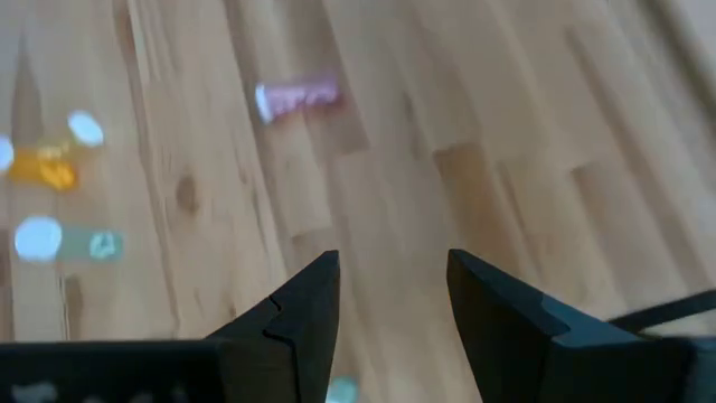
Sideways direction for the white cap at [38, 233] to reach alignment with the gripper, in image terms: right.
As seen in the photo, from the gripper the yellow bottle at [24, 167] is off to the left.
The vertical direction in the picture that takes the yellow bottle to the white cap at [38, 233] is down.
